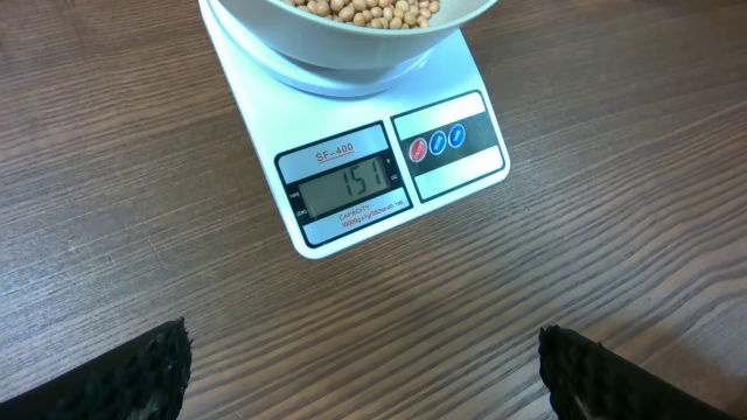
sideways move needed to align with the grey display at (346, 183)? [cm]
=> Something like 1.6 cm left.
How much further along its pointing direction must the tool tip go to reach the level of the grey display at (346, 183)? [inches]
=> Roughly 5.2 in.
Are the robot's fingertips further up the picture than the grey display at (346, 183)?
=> No.
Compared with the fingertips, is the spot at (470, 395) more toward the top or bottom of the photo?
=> The spot at (470, 395) is nearer the bottom of the photo than the fingertips.
